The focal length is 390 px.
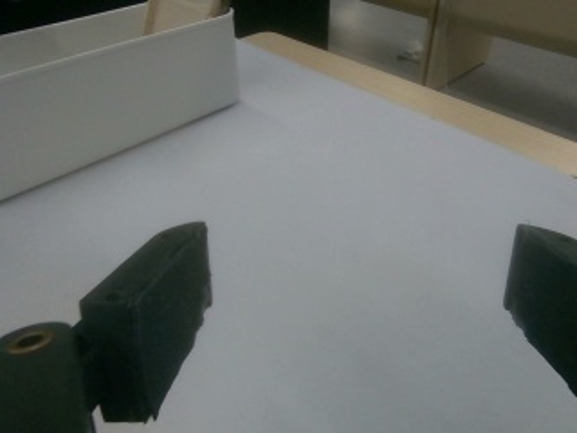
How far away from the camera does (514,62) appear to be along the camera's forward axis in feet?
6.72

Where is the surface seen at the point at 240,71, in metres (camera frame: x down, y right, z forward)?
(-0.184, -0.059, 0.504)

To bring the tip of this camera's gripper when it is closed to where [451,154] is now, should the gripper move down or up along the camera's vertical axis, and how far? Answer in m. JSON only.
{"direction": "up", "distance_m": 0.066}

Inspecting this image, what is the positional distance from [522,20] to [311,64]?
49.58 inches

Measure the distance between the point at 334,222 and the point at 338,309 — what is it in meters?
0.08

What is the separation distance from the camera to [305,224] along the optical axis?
29.8 centimetres

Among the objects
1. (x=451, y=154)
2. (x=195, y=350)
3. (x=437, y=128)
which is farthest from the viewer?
(x=437, y=128)

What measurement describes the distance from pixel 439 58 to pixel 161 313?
1959 millimetres

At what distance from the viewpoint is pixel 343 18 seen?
106.73 inches

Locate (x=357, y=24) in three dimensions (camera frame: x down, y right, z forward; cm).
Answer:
(-130.0, 47.3, 261.5)

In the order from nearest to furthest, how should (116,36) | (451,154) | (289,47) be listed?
(451,154), (116,36), (289,47)

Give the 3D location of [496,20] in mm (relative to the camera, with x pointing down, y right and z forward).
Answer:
(-754, 802, 1438)

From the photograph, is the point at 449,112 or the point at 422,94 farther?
the point at 422,94

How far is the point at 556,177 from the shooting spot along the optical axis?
12.48 inches

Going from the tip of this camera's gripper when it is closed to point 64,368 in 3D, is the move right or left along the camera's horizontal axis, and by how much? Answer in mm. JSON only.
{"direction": "left", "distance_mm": 49}

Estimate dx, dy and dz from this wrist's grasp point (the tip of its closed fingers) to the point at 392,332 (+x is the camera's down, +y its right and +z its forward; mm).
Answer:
(60, 42, 113)

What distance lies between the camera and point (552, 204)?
293 millimetres

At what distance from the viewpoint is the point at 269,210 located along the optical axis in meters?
0.31

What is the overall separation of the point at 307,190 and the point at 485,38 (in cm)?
209.0

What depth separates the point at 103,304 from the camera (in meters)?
0.06

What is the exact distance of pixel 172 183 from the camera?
1.135ft

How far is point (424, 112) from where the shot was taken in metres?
0.45

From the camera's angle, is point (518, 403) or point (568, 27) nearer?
point (518, 403)

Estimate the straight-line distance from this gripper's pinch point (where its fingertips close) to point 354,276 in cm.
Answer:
15.1

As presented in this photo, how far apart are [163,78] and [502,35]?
1.56 metres

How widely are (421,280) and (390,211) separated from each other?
69 millimetres

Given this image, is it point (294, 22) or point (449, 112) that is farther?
point (294, 22)
